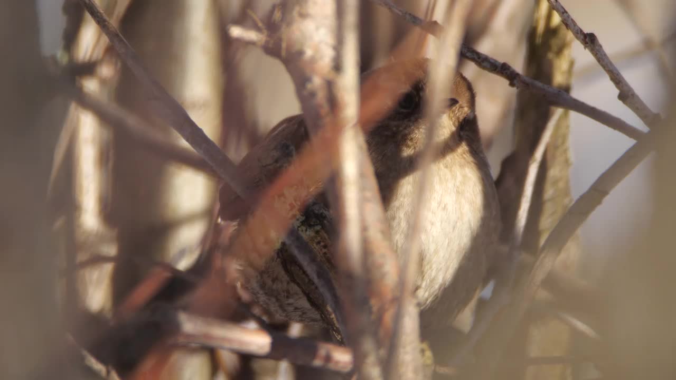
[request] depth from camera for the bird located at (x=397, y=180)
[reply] About 247 millimetres.
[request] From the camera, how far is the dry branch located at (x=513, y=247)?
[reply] About 252 millimetres.
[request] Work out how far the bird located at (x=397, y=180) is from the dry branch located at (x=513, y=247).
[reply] About 33 millimetres.
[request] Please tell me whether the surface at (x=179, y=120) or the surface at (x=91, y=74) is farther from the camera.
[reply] The surface at (x=91, y=74).
